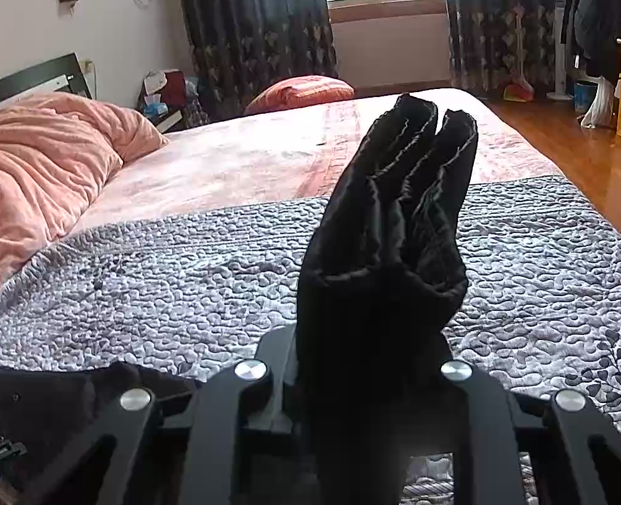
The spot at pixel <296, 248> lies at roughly 711 mm from the camera.
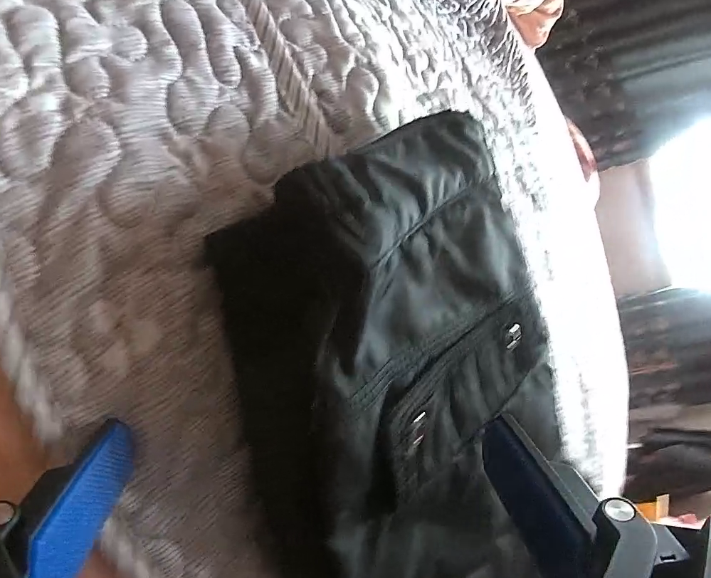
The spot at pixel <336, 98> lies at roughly 199 mm from the camera.
